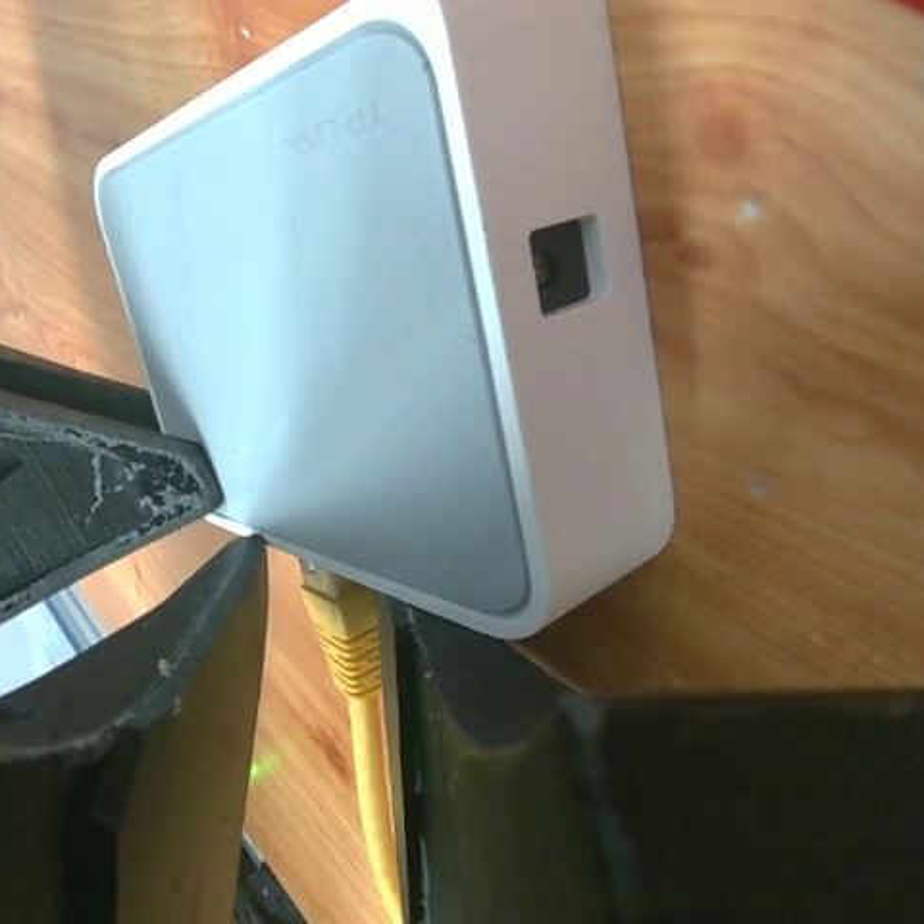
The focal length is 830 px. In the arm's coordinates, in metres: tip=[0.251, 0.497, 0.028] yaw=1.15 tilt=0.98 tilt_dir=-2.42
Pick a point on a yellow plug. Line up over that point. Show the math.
Yellow plug: at (339, 605)
Spot straight below the gripper: (378, 533)
Gap right in the image ≈ 0.012 m (measured in the arm's xy plane; from this camera angle, the point appears left of the landing spot)
Gap up in the image ≈ -0.001 m
Image right, in the arm's axes = (cos(yaw), sin(yaw)) = (cos(1.15), sin(1.15)) = (0.408, 0.913)
Image up, in the arm's axes = (-sin(yaw), cos(yaw)) = (-0.913, 0.408)
Move = gap right × image right + gap up × image up = 0.012 × (0.408, 0.913) + (-0.001) × (-0.913, 0.408) = (0.006, 0.011) m
Goal = tip + move = (0.251, 0.497) + (0.006, 0.011) = (0.257, 0.508) m
Distance to move = √(0.006² + 0.011²) = 0.013 m
Already lined up (within 0.02 m)? 0.013 < 0.02, so yes
